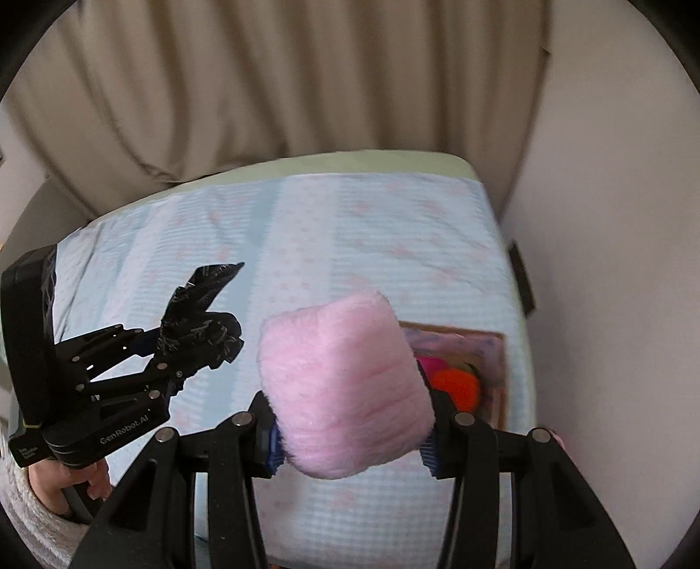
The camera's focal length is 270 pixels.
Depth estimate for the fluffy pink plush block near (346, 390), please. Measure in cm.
Somewhere near 7.5 centimetres.
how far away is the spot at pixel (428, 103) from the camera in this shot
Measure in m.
Around 0.622 metres.
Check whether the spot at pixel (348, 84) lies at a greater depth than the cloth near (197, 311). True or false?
true
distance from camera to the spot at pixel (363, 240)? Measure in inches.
It's roughly 22.6 inches from the lens.
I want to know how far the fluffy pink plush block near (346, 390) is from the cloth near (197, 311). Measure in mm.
roughly 126 millimetres
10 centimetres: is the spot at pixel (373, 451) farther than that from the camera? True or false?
false
